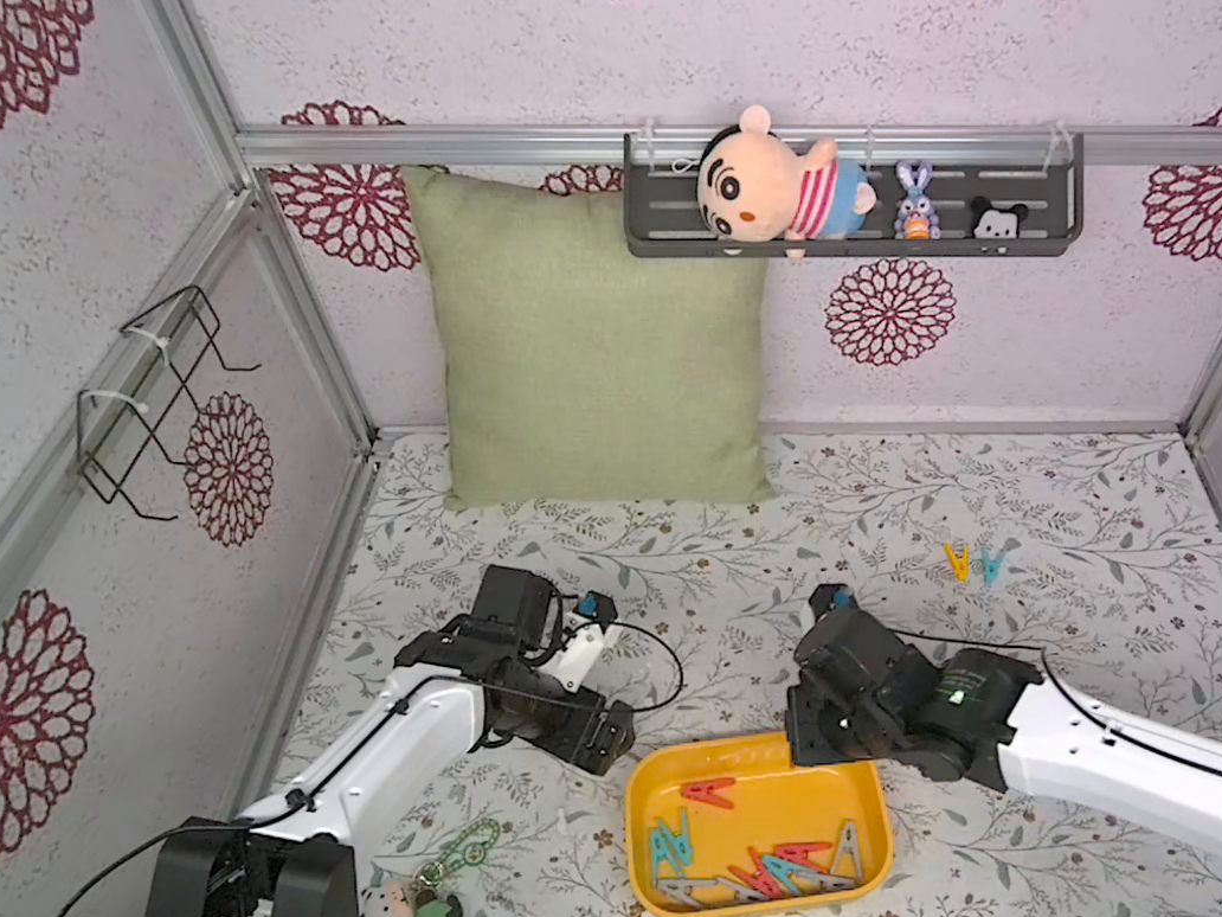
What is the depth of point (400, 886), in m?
0.83
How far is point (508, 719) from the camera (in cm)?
72.0
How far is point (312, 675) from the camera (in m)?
1.01
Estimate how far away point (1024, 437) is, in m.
1.25
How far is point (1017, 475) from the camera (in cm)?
119.7
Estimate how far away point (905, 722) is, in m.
0.60
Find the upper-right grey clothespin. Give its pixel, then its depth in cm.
(849, 829), 87.1 cm
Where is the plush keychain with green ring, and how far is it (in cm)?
(436, 912), 82.0 cm
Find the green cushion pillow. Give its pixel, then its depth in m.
(660, 354), 1.001 m
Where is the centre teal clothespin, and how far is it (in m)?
(782, 873), 0.845 m
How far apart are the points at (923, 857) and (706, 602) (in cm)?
37.4
